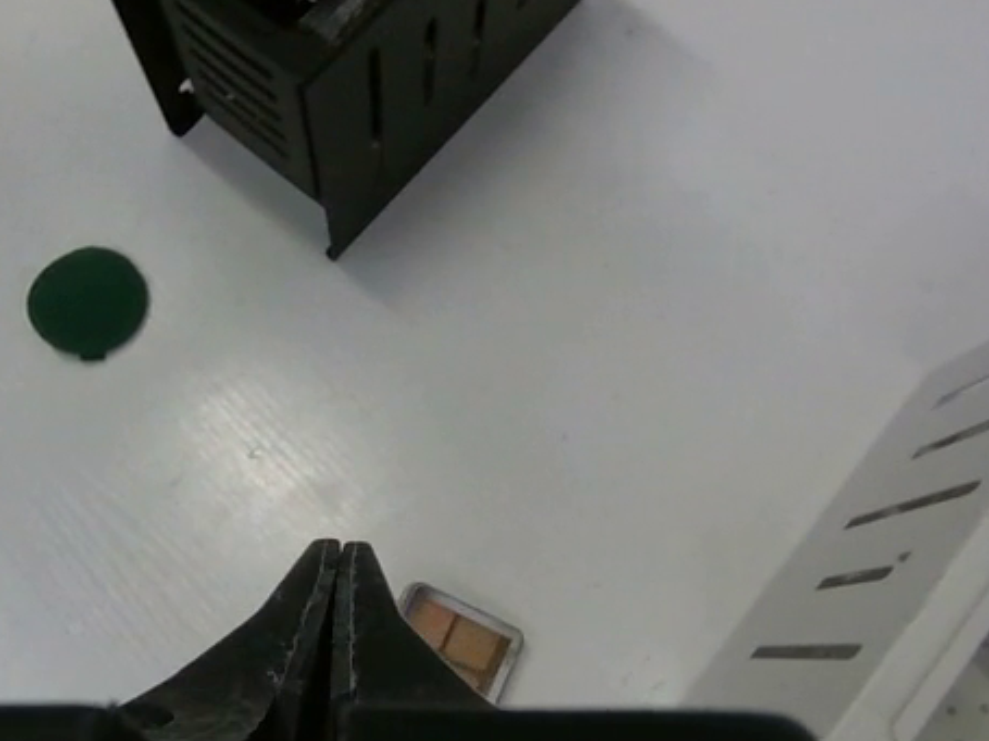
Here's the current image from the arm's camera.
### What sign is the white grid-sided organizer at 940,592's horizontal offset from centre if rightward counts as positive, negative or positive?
positive

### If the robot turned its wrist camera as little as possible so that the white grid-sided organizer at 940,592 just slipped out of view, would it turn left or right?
left

